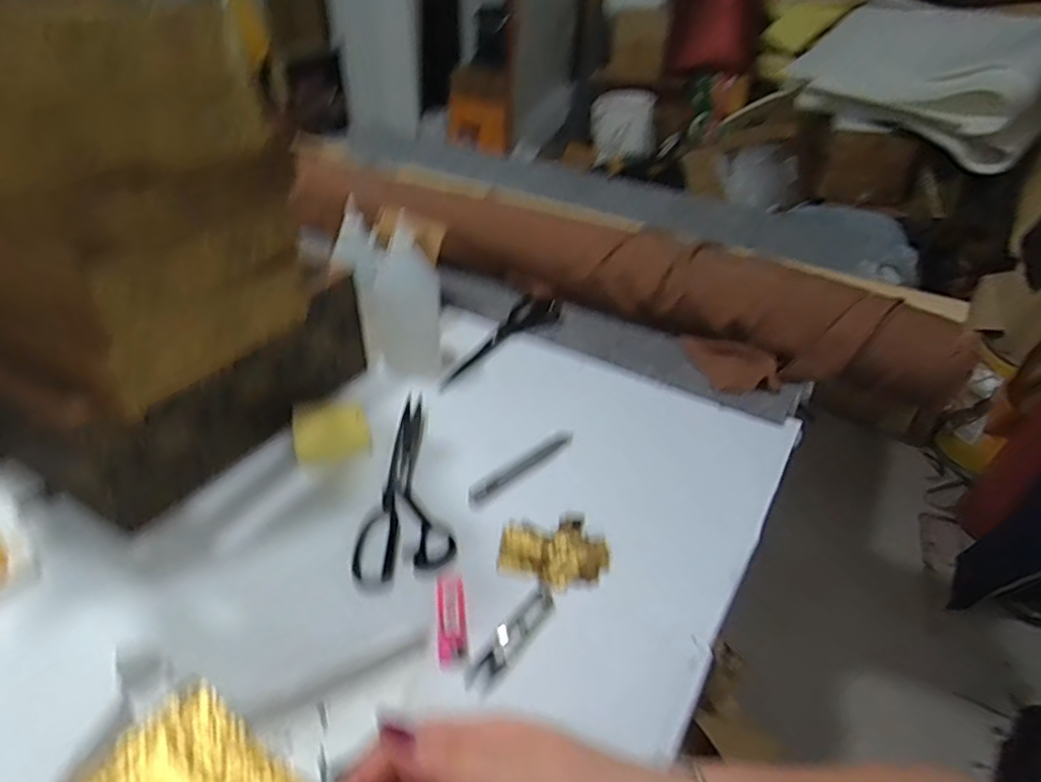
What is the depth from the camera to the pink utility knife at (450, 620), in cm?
52.1
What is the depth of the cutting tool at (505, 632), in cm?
51.4
